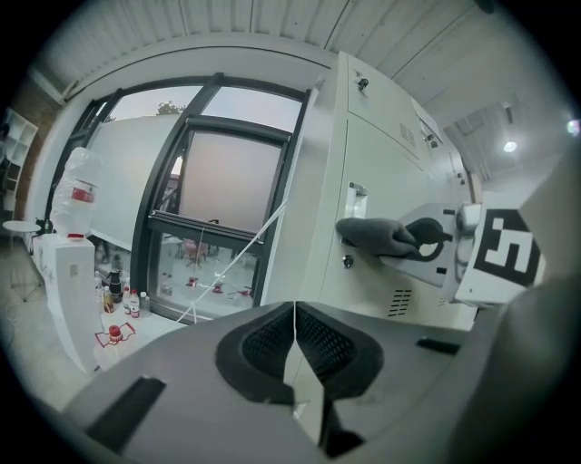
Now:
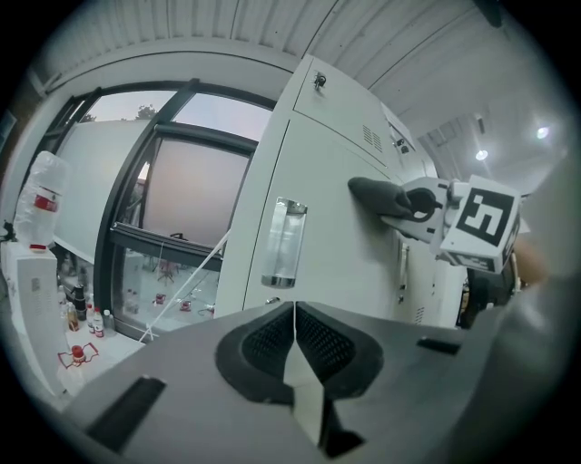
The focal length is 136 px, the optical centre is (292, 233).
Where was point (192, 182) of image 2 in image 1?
[227, 172]
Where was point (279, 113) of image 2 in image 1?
[338, 114]
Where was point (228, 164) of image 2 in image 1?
[261, 154]
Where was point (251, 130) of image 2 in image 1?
[281, 121]
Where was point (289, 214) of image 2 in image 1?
[356, 196]
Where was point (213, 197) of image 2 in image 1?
[248, 185]
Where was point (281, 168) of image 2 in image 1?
[348, 161]
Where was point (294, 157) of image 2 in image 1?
[355, 152]
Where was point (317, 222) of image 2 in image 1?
[373, 203]
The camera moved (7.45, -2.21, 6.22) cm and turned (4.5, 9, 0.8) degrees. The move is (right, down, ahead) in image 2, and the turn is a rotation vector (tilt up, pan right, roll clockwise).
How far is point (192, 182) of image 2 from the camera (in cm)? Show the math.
In image 1: (227, 172)
Lens distortion: too large to triangulate
Estimated depth ≈ 84.8 cm
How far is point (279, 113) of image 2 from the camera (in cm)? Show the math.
In image 1: (338, 114)
Lens distortion: too large to triangulate
Estimated depth ≈ 18.1 cm
